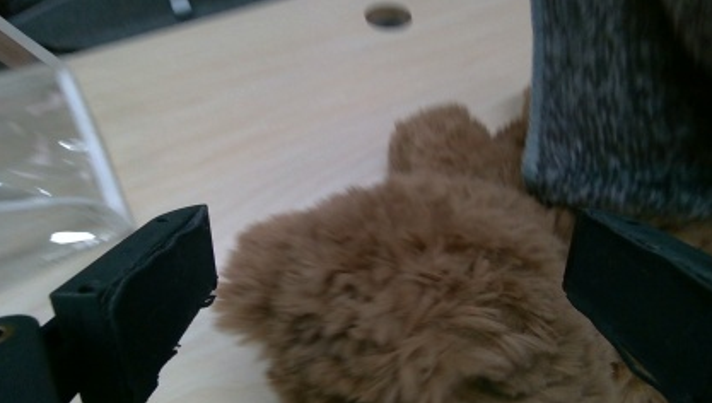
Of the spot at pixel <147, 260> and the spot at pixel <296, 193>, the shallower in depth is the spot at pixel <147, 260>.
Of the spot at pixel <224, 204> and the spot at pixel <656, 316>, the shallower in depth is the spot at pixel <656, 316>.
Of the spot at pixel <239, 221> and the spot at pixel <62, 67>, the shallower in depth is the spot at pixel <239, 221>.
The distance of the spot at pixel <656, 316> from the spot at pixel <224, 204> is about 24.6 cm.
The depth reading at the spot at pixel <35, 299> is 22.2 cm.
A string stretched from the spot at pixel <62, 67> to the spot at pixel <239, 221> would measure 24.5 cm.
